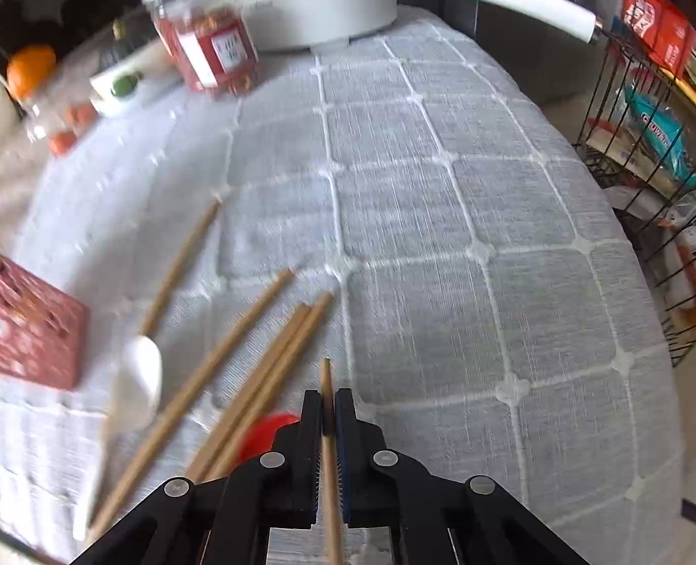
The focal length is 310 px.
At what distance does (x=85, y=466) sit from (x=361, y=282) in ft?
0.717

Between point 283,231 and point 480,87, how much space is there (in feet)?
0.693

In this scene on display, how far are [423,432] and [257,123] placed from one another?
241mm

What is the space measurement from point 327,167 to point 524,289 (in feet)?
0.446

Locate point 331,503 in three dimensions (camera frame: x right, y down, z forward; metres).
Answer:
(-0.006, 0.095, 0.110)

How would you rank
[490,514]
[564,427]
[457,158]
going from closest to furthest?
[490,514], [564,427], [457,158]

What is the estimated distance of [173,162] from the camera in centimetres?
21.7

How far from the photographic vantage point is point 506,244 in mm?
153

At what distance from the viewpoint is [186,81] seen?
260 mm

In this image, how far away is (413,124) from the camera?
198 mm

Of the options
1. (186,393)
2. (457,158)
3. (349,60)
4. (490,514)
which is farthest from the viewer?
(349,60)

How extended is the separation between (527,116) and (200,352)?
285 millimetres

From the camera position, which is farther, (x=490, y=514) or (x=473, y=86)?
(x=473, y=86)

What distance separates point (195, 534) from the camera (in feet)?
0.164

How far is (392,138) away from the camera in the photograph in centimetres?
19.4

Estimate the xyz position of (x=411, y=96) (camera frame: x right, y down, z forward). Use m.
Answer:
(0.052, -0.150, 0.213)

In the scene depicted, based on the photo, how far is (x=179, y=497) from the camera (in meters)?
0.053

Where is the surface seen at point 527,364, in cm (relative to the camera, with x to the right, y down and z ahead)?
(8.6, 3.6, 12.6)

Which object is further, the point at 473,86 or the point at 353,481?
the point at 473,86

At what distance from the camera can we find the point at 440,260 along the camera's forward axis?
154 millimetres

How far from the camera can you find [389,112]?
0.206 metres

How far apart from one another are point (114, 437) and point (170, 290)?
9.9 cm

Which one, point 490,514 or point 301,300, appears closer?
point 490,514
